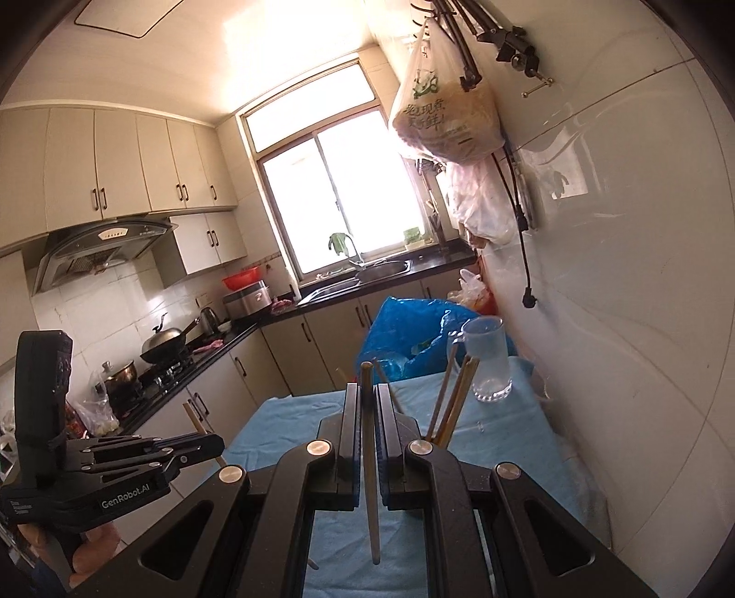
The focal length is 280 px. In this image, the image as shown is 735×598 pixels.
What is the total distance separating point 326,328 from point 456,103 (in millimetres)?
1466

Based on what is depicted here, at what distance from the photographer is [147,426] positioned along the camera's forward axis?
85.8 centimetres

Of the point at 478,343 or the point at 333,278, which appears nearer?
the point at 478,343

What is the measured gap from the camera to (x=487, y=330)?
49.7 cm

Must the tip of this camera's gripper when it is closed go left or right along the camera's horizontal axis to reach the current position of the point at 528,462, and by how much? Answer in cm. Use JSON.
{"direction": "right", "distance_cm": 24.6}

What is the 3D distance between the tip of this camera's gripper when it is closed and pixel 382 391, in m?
0.019

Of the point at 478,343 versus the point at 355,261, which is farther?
the point at 355,261

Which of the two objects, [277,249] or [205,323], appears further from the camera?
[277,249]

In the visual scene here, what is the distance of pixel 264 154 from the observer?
79.57 inches

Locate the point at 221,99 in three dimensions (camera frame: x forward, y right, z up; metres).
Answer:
(1.542, -1.141, 1.772)

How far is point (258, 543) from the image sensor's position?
43 mm

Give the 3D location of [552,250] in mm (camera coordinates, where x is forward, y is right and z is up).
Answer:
(452, 375, 134)

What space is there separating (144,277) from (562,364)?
2.211 m

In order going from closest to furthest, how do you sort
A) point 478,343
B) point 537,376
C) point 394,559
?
point 394,559
point 478,343
point 537,376

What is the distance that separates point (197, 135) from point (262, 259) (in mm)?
1273

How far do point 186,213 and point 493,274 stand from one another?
194.8 cm

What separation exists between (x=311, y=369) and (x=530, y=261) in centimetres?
155.8

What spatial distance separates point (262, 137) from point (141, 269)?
4.898 feet

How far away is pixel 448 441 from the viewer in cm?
29.2

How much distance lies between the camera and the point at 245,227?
217.6 centimetres

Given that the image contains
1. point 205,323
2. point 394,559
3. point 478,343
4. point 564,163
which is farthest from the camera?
point 205,323

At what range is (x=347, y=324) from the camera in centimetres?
169.0

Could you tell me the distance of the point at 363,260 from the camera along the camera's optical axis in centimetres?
217.0

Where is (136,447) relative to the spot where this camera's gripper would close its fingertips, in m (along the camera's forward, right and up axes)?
(0.014, -0.170, -0.060)

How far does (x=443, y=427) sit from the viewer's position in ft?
0.984

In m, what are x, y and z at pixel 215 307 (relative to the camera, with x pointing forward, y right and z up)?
(2.102, -1.209, 0.093)

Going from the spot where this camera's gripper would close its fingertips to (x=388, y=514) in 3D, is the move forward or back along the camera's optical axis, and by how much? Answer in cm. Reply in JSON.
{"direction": "forward", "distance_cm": 20.5}
